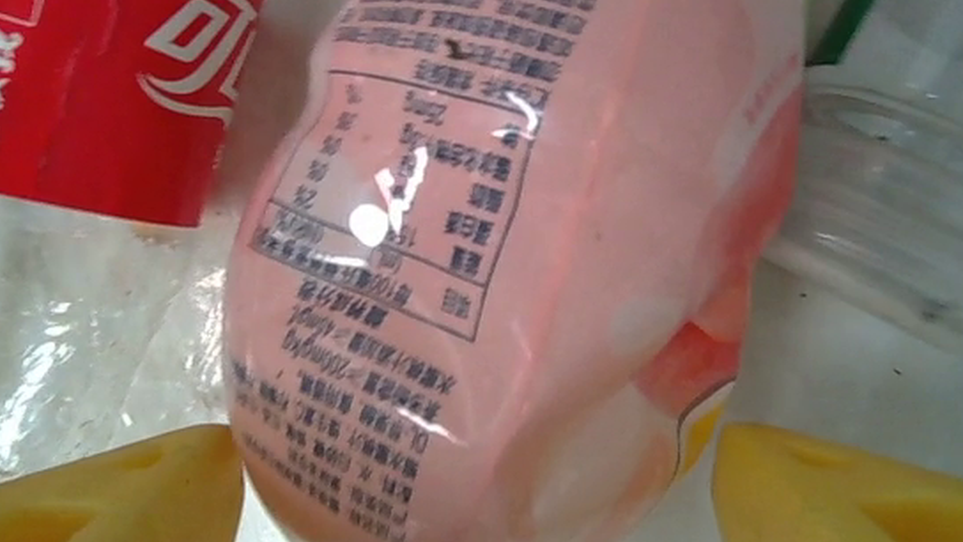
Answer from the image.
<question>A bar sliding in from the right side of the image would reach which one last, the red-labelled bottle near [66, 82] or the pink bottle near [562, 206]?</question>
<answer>the red-labelled bottle</answer>
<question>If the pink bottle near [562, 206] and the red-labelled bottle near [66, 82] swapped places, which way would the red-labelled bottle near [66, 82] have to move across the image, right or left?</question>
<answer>right</answer>
